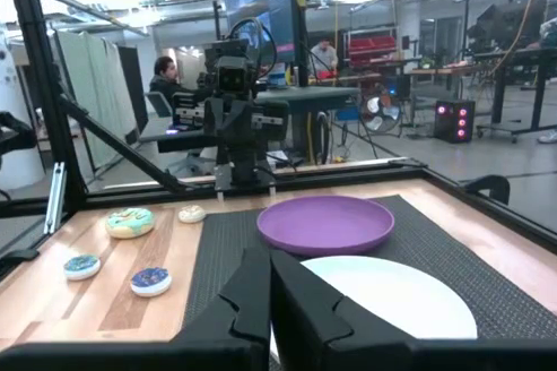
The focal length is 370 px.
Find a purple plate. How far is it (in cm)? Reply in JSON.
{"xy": [333, 225], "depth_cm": 55.8}
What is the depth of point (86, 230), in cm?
66.9
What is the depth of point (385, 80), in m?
3.719
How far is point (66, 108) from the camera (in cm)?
70.5
